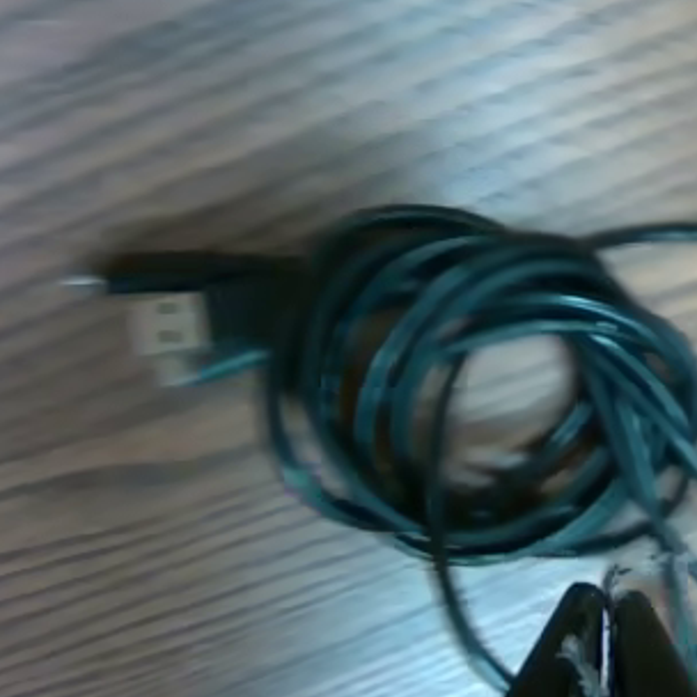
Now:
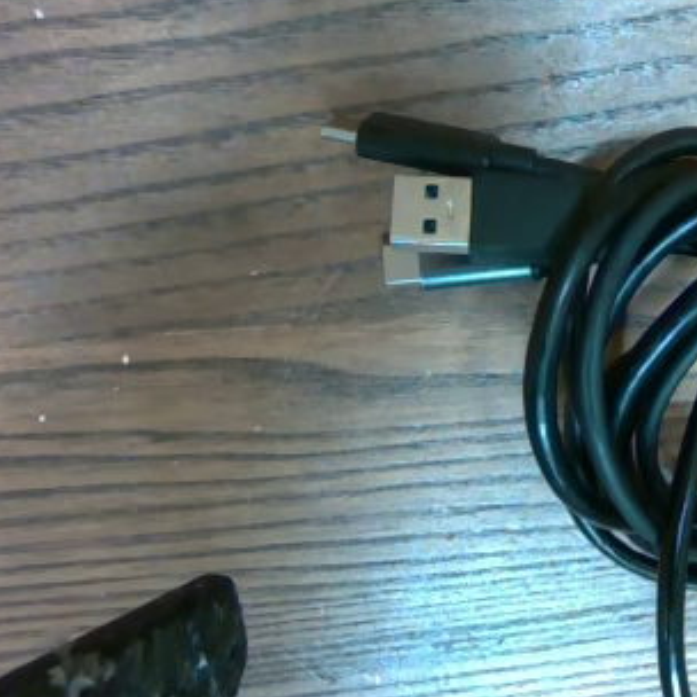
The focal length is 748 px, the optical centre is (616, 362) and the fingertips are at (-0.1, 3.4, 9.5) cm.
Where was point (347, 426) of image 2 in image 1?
[170, 507]
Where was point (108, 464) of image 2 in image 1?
out of view
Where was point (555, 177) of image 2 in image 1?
[269, 271]
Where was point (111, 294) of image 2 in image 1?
out of view
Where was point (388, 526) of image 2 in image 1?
[231, 580]
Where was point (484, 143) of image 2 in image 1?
[206, 259]
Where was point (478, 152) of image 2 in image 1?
[202, 268]
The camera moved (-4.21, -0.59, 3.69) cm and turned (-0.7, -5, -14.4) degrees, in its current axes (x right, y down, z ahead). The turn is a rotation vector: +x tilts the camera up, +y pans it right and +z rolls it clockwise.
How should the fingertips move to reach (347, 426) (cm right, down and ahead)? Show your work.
Match in image 1: (170, 507)
Lens distortion: small
Corrected for the turn = (170, 507) rotated by (0.7, 5, 14.4) degrees = (235, 389)
Parallax in x = 235 - 347 = -112 px
Pixels from centre = 235 - 616 = -381 px
Depth = (focal length × move right - pixels from centre × move ahead) / parallax = (748 × (-4.21) - (-381) × 3.69) / (-112) = (-3149.08 - (-1405.89)) / (-112) = -1743.19 / (-112) = 15.6 cm
Right of the camera = (x - centre x) × depth / focal length = (347 - 616) × 15.6 / 748 = -5.6 cm
Down from the camera = (y - centre y) × depth / focal length = (426 - 362) × 15.6 / 748 = 1.3 cm
Offset = (right, down, depth) - fingertips = (-5.6, 1.3, 15.6) - (-0.1, 3.4, 9.5) = (-5.5, -2.1, 6.1) cm
Would the fingertips close on that exact spot? no
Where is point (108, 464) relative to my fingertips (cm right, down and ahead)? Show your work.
Match in image 1: out of view, so can't triangulate
Depth by eye ≈ 14.3 cm
Right of the camera = (x - centre x) × depth / focal length = (108 - 616) × 14.3 / 748 = -9.7 cm
Down from the camera = (y - centre y) × depth / focal length = (464 - 362) × 14.3 / 748 = 2.0 cm
Offset = (right, down, depth) - fingertips = (-9.7, 2.0, 14.3) - (-0.1, 3.4, 9.5) = (-9.6, -1.4, 4.8) cm
Would the fingertips close on that exact spot? no
